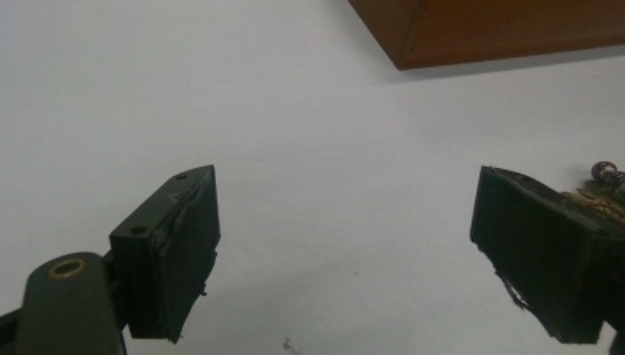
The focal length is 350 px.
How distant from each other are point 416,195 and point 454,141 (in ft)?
0.156

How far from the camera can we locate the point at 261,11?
9.97 inches

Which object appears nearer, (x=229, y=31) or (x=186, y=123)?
(x=186, y=123)

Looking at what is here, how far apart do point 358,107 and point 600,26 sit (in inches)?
7.81

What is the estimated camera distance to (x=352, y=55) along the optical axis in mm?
230

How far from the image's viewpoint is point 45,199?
143 mm

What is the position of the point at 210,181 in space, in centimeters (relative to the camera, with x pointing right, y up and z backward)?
(-2.6, -0.1, -8.8)

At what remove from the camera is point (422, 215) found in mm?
157

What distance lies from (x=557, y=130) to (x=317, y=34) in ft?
0.531

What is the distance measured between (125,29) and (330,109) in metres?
0.146

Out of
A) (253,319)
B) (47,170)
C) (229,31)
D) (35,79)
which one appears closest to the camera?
(253,319)

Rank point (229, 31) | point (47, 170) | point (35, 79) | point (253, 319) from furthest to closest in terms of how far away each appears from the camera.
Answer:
point (229, 31), point (35, 79), point (47, 170), point (253, 319)

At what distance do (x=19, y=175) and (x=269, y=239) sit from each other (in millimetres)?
113

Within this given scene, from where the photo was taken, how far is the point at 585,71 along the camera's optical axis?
0.248 metres

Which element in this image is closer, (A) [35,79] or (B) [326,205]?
(B) [326,205]

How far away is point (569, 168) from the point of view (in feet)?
0.608

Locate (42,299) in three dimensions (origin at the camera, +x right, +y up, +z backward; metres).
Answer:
(-0.042, -0.019, -0.053)

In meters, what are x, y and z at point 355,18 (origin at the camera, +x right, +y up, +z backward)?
(0.032, 0.119, -0.261)

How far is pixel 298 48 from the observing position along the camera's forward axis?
228 mm

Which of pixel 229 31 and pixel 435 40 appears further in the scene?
pixel 229 31

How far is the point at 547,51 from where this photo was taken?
0.833ft

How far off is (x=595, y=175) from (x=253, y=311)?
178 millimetres

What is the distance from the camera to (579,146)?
0.646ft
